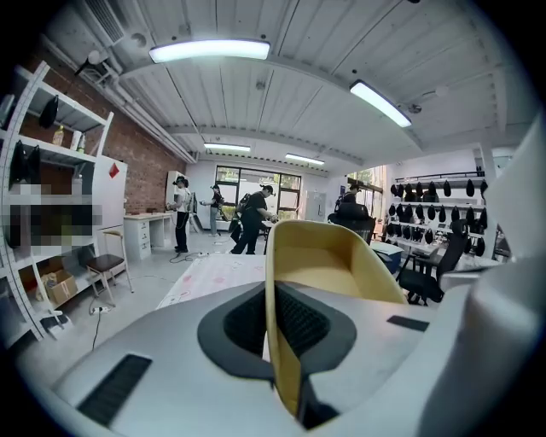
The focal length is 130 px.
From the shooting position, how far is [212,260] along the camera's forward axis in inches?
20.38

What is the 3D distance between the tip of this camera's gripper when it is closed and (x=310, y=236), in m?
0.062

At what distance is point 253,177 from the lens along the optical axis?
4685 mm

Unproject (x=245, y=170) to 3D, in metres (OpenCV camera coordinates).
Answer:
(-1.018, -1.811, 4.598)

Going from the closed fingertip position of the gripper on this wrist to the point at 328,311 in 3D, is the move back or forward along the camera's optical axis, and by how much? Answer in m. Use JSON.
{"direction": "back", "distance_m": 0.046}

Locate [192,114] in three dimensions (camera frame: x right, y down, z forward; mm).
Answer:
(-1725, -2242, 2064)

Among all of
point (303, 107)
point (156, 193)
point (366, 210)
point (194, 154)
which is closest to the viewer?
point (366, 210)

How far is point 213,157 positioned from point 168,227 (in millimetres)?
2967

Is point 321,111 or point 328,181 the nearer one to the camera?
point 321,111

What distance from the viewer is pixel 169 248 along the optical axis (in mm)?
2414

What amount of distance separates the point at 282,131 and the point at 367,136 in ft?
6.757

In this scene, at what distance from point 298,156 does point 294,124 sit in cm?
98.3

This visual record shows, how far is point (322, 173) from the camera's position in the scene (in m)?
4.953

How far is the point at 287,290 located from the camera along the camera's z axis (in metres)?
0.076

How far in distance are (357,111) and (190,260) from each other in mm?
4092

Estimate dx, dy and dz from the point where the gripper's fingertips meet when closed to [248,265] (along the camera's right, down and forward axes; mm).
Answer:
(-107, 143, 403)

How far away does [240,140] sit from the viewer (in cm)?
332.2

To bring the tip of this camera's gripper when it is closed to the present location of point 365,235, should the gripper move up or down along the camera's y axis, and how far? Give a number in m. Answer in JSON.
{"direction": "down", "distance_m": 0.115}

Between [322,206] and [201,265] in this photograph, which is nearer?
[201,265]

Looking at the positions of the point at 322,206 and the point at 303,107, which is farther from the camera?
the point at 322,206

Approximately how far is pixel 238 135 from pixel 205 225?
3.294 metres

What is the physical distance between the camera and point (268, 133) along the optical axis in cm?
294.9

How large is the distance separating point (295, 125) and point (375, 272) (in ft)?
10.667

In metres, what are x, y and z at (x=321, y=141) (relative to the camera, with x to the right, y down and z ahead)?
(1.310, -2.090, 3.055)

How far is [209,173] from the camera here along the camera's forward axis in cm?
440.3

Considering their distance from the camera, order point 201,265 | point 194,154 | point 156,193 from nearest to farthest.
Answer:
point 201,265 < point 156,193 < point 194,154

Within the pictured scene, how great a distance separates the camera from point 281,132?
2.887 meters
